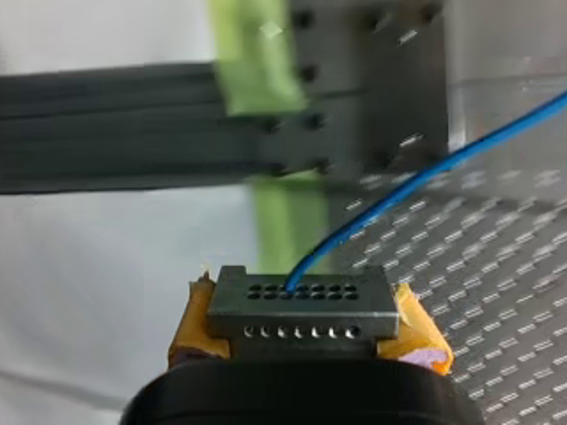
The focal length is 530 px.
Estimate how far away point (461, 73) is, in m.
0.300
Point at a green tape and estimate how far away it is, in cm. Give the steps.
Position in the image: (257, 75)
Endpoints: (217, 60), (293, 52)
Span in the image = √((293 - 217)² + (60 - 52)²) = 76 px
Physical span ≈ 4.8 cm
Depth = focal length × physical span / span in the image = 530 × 4.8 / 76 = 33.5 cm
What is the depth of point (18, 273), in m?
0.463
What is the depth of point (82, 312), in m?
0.453
